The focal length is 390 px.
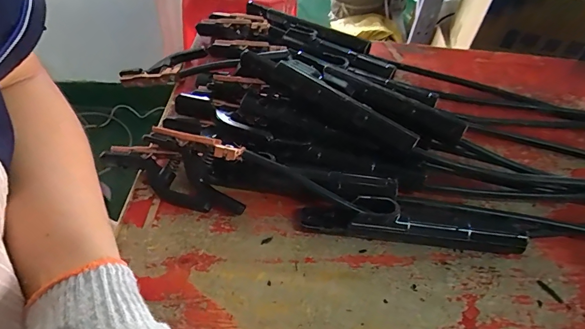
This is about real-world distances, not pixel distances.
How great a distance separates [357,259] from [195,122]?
0.218 metres

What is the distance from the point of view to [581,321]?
0.314 m

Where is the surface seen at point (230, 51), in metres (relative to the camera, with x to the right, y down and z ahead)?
(-0.079, -0.145, 0.493)

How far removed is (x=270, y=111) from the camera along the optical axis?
39.8cm

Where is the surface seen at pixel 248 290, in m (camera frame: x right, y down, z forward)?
(-0.036, 0.103, 0.316)

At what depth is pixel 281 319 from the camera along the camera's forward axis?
0.301 meters

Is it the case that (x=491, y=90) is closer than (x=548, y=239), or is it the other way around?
(x=548, y=239)

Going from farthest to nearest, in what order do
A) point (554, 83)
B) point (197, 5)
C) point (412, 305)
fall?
point (197, 5) > point (554, 83) > point (412, 305)

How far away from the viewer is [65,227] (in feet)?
0.754

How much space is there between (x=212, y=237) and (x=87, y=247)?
0.128 m

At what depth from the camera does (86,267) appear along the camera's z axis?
0.208 m

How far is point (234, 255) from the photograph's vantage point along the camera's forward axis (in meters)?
0.335

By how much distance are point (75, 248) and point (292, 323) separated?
164 mm

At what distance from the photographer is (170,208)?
36.2cm

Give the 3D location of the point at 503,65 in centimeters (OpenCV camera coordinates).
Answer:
(29.5, -13.8, 53.8)

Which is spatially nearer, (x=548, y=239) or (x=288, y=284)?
(x=288, y=284)

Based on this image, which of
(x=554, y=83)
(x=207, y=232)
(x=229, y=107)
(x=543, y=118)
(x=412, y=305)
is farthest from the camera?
(x=554, y=83)

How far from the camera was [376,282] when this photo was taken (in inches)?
12.79

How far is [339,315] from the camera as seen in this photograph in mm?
306

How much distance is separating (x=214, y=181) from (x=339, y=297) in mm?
156

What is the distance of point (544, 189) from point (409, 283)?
174mm

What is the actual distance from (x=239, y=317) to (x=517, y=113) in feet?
1.295

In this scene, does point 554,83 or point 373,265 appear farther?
point 554,83
